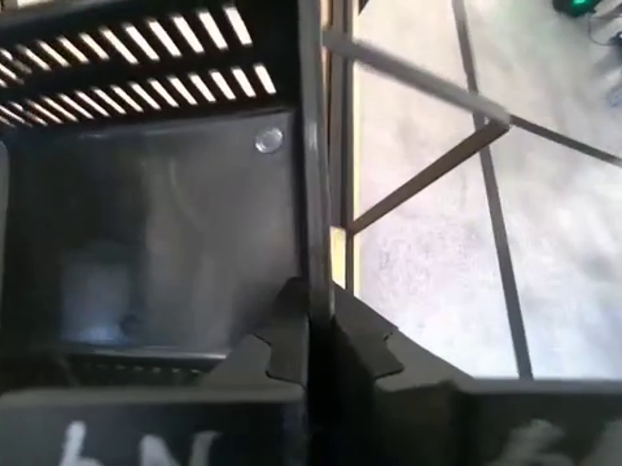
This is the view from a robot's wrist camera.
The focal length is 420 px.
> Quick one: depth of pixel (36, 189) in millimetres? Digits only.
210
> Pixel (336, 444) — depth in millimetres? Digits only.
83
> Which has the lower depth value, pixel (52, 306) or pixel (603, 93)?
pixel (52, 306)
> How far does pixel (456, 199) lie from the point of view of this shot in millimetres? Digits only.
1628
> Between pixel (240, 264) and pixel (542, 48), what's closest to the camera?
pixel (240, 264)
